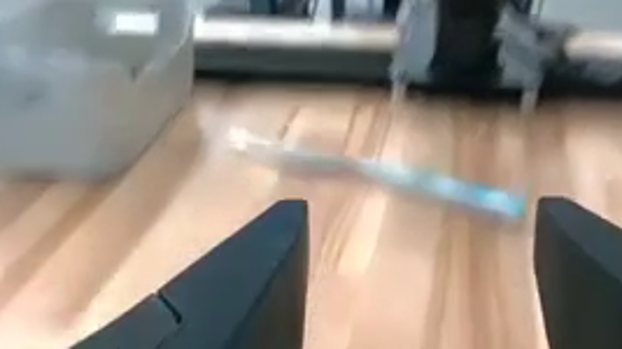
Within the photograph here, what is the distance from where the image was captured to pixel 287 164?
534 millimetres

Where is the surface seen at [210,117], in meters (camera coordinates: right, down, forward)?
(-0.080, -0.047, 0.616)

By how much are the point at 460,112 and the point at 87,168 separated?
0.285 metres

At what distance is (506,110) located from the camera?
60.2cm

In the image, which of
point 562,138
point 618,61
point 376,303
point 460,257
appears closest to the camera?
point 376,303

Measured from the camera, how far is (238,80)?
68.3 cm

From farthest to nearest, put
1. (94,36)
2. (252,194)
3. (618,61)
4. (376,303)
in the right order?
1. (94,36)
2. (618,61)
3. (252,194)
4. (376,303)

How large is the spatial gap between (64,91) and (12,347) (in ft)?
0.583

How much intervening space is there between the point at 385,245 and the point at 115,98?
210 mm

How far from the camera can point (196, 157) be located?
1.808 ft

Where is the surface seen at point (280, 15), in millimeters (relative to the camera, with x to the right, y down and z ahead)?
(-74, -401, 1870)

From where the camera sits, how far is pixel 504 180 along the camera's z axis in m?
0.498

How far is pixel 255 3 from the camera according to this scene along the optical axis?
5.799ft

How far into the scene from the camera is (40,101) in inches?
19.47

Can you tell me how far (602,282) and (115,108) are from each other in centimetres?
46.5

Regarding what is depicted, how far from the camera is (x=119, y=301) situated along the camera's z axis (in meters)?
0.403

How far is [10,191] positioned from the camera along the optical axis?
515 mm

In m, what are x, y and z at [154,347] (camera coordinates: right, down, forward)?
(-0.013, 0.014, 0.066)

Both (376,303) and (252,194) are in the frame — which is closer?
(376,303)

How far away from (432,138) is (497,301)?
19.7cm

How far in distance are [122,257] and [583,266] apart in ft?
1.254

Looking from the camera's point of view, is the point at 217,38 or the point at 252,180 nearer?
the point at 252,180

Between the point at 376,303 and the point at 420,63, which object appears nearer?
the point at 376,303
